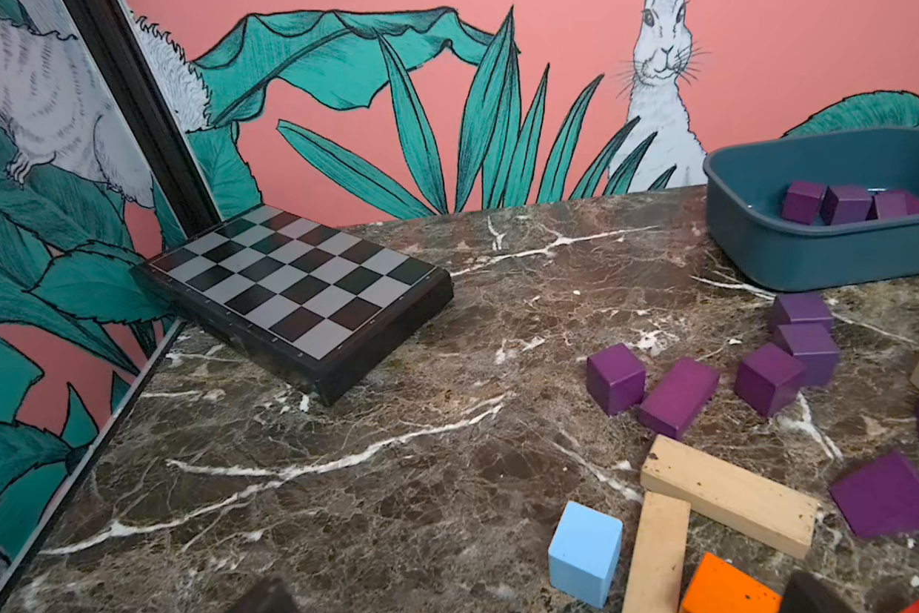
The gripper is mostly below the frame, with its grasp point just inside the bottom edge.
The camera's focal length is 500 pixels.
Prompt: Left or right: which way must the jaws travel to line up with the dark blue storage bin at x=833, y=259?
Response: right

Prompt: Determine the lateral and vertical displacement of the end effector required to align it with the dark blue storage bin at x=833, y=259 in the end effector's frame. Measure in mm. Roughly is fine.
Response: 239 millimetres right, then 51 millimetres down

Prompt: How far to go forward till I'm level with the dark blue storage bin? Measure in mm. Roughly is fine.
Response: 309 millimetres

